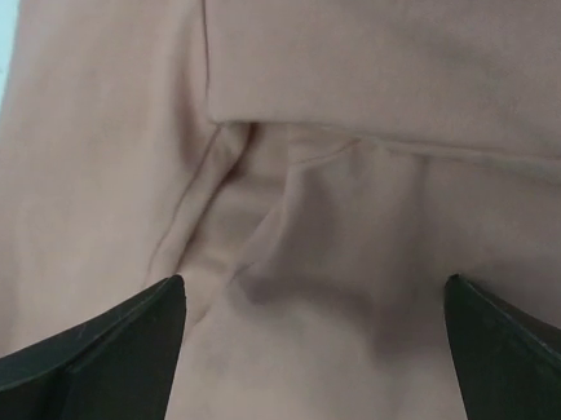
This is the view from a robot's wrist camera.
Q1. I'm wondering how far pixel (244, 212) is from pixel (74, 283). Give it in inches. Reply in plain English.
A1. Best guess: 3.6 in.

Q2. Where along the depth axis is pixel (244, 212), counting from the camera (inches)? Reply in plain English.
A2. Pixel (244, 212) sits about 6.8 in away.

Q3. How much further from the lens than pixel (530, 120) is pixel (269, 87) (inches)? Reply in plain English.
A3. 1.0 in behind.

Q4. Which one is less deep in the scene, pixel (334, 257) or pixel (87, 212)? Reply in plain English.
A4. Pixel (334, 257) is closest.

Q5. the depth at pixel (74, 283) (inches)? Reply in plain English.
A5. Around 8.6 in.

Q6. Work out how far pixel (310, 376) is from the camera's viewpoint. Give it in inches. Reply in plain English.
A6. Its depth is about 7.1 in.

Q7. Straight-line distance, pixel (269, 87) to pixel (530, 120) (inches)? Reply in plain English.
A7. About 2.9 in, straight-line.

